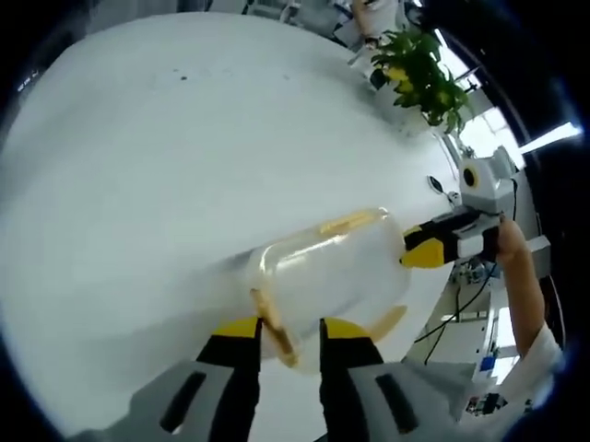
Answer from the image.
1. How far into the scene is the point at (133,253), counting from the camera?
Close to 13.6 centimeters.
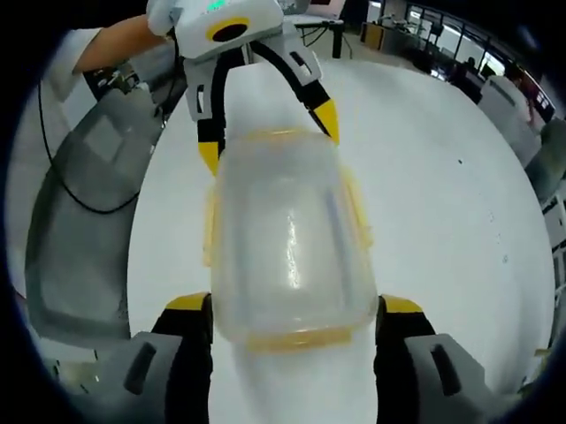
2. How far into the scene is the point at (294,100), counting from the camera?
Close to 31.8 centimeters.
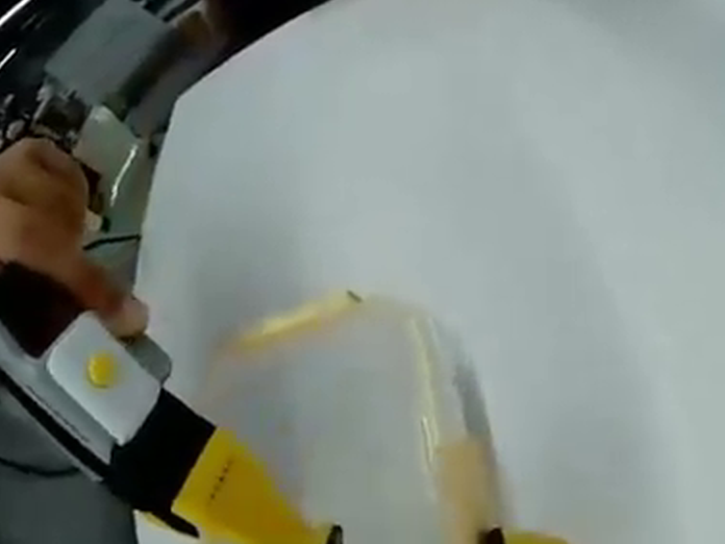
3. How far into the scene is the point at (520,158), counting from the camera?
Close to 23.2 centimeters.
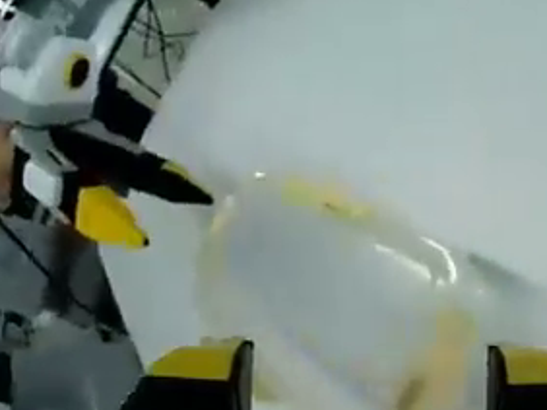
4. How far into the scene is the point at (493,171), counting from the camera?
Close to 21.6 centimeters.
